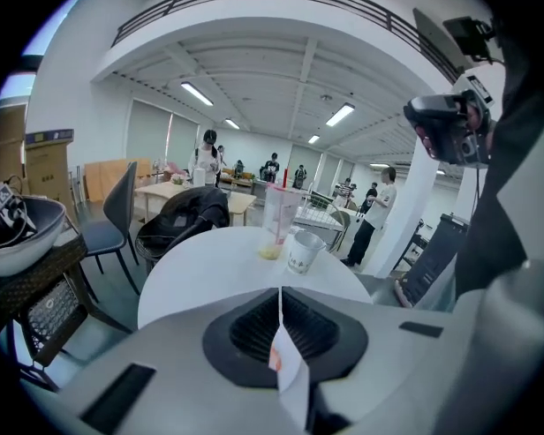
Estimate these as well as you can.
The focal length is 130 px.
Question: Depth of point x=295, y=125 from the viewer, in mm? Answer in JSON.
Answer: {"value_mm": 3854}

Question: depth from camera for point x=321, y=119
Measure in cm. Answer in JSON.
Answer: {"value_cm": 294.2}

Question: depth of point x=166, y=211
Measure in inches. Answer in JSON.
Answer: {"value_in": 29.4}

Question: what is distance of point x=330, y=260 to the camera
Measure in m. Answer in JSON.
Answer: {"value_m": 0.380}

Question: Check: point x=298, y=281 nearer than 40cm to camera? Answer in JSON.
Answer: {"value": true}

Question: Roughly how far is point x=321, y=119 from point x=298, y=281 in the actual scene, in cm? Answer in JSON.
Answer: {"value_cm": 404.9}

